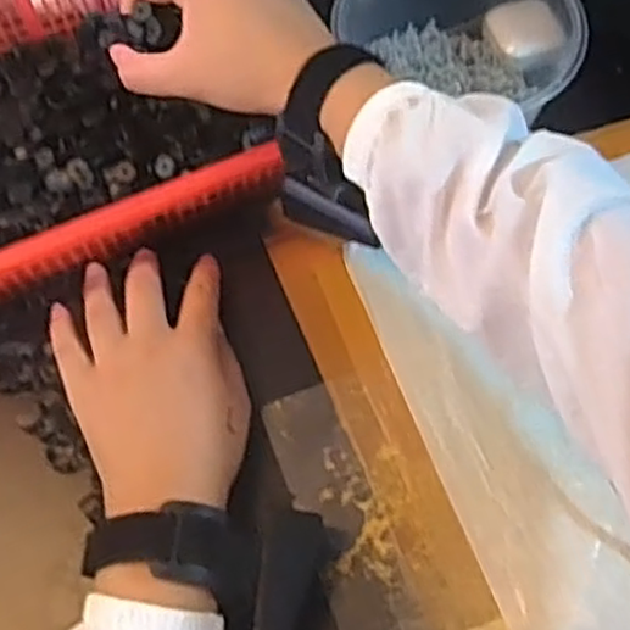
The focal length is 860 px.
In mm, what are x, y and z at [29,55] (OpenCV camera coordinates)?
(-185, -170, 580)

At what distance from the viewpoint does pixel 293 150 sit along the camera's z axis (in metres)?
0.445

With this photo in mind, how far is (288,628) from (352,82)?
26.6 centimetres

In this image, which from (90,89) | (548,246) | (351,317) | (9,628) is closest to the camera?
(548,246)

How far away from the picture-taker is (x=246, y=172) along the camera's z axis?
511mm

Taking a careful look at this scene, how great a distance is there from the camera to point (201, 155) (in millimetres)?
524

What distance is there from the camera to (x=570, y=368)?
1.040ft

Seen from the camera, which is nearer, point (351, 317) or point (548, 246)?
point (548, 246)

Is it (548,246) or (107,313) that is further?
(107,313)

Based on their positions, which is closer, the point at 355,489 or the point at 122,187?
the point at 355,489

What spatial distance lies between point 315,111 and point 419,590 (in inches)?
9.65

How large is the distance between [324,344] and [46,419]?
15.5 centimetres

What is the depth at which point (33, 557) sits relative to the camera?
453 mm

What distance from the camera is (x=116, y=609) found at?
0.383 meters

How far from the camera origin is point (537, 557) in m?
0.435

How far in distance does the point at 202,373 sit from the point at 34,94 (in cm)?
24.0

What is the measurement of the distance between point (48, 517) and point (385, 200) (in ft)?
0.787

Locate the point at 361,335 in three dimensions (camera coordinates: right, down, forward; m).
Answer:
(0.028, 0.012, 0.498)

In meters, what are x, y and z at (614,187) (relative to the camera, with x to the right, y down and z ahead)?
(0.124, -0.053, 0.347)

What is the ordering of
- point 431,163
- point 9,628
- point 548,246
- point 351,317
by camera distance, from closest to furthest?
1. point 548,246
2. point 431,163
3. point 9,628
4. point 351,317

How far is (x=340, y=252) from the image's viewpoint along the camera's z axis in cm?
52.0

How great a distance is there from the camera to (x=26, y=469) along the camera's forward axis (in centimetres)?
47.2

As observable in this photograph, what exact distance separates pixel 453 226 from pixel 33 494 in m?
0.263
